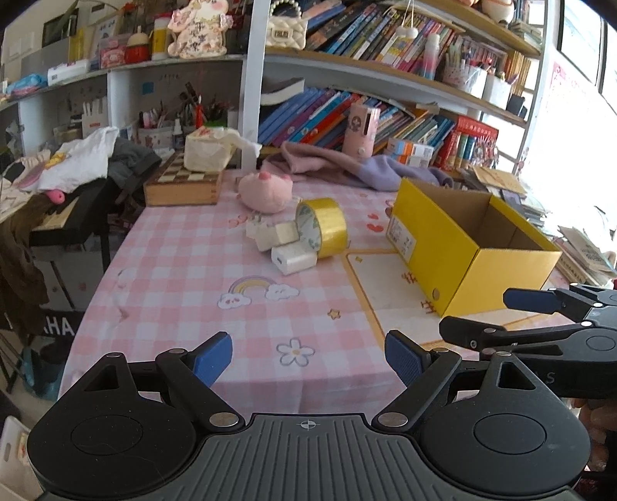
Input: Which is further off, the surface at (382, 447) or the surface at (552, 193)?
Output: surface at (552, 193)
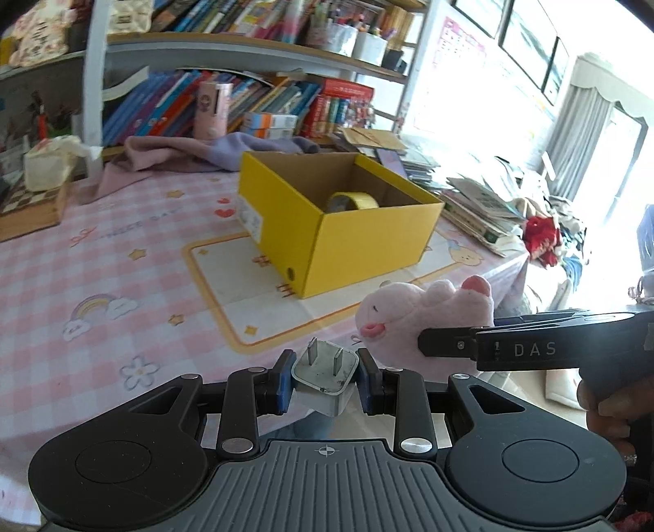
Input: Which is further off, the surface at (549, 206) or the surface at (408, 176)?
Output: surface at (549, 206)
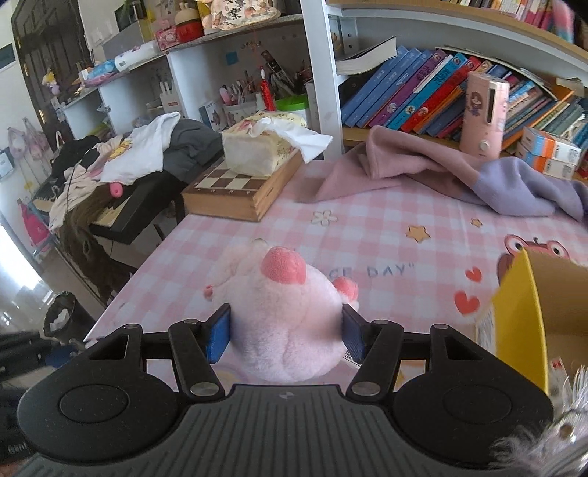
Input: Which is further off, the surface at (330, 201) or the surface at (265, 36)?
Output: surface at (265, 36)
